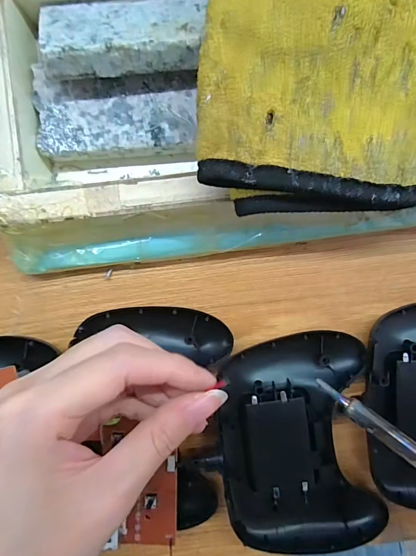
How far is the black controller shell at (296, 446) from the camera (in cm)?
22.1
